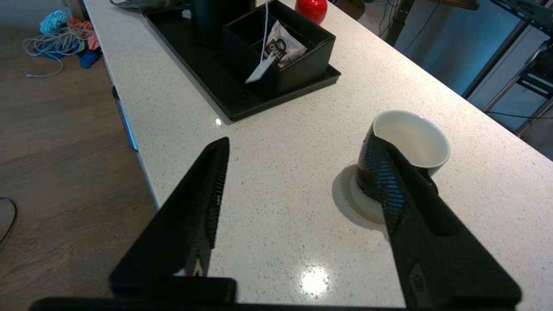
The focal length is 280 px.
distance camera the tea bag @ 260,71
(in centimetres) 44.7
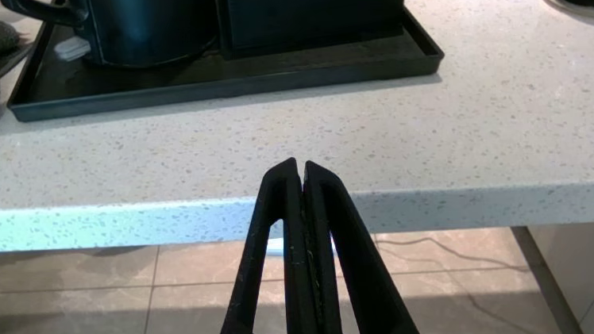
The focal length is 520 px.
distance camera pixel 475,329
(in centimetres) 125.6
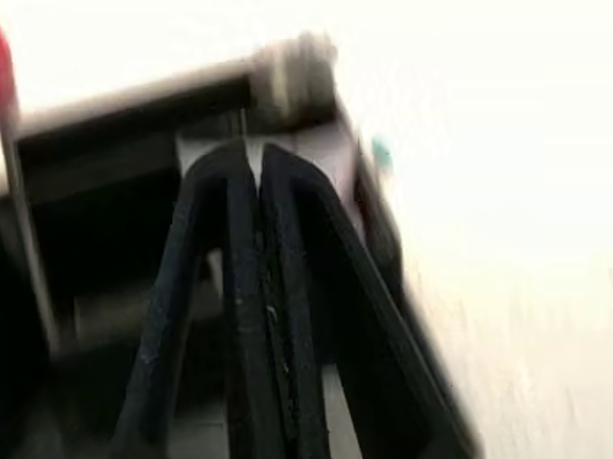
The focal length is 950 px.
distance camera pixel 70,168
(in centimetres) 45.2
